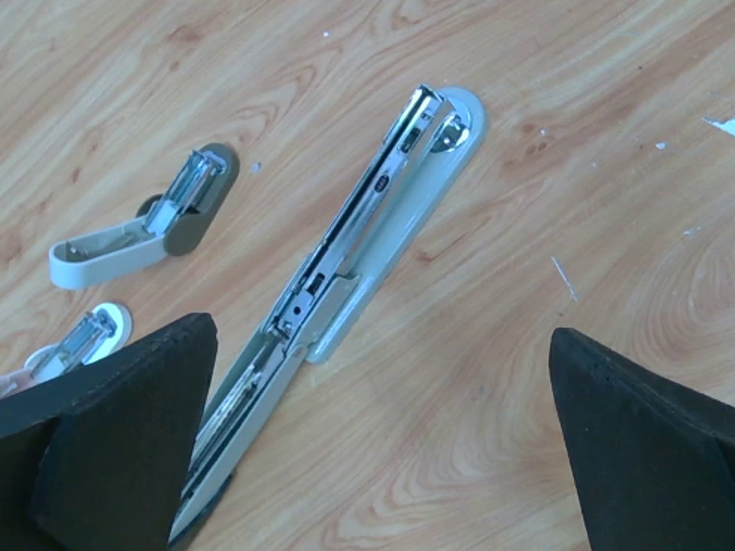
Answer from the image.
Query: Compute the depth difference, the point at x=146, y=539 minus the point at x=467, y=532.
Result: -148mm
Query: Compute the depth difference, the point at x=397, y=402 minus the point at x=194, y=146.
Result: -64mm
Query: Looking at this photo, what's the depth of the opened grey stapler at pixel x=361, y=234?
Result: 271mm
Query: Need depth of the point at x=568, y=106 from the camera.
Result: 266mm
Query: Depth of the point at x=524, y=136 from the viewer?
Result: 272mm
